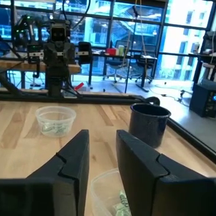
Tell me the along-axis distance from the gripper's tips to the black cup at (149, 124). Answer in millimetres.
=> It's 324 mm.
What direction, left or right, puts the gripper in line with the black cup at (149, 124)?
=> Confirmed: right.
